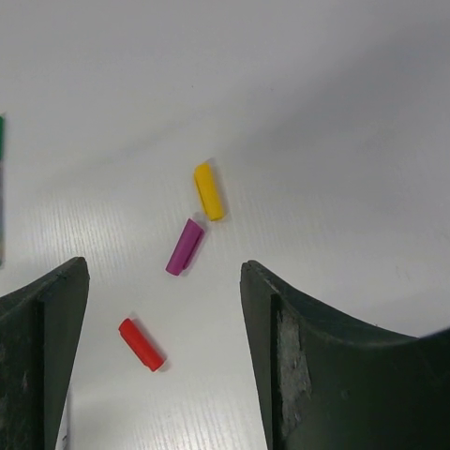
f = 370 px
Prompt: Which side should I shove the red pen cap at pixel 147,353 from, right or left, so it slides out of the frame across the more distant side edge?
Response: left

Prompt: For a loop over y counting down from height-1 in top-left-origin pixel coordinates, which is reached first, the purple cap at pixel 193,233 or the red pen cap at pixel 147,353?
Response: the red pen cap

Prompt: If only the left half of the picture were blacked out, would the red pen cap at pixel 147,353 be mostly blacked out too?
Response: yes

